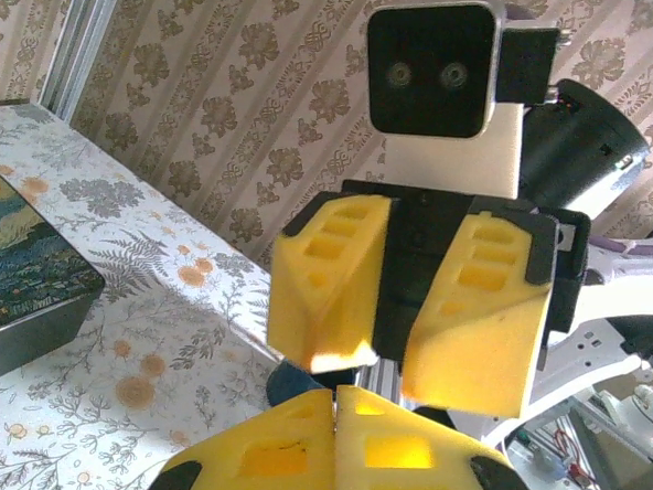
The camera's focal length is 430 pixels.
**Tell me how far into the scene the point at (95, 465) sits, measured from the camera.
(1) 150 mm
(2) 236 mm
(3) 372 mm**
3

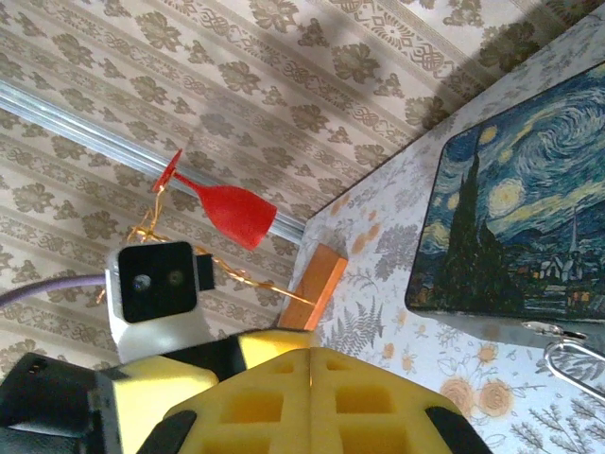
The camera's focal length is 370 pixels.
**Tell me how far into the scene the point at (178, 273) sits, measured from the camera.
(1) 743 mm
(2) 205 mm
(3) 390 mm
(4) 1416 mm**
2

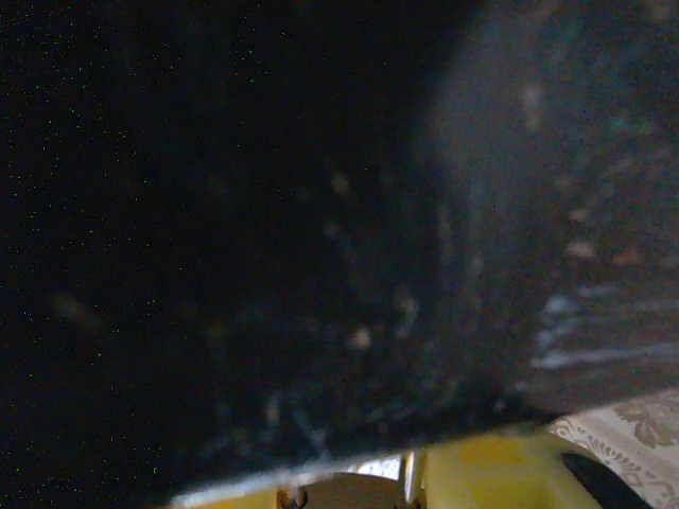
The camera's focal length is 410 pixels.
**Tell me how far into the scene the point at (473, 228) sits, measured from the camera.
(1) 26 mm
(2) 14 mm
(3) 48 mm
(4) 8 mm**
3

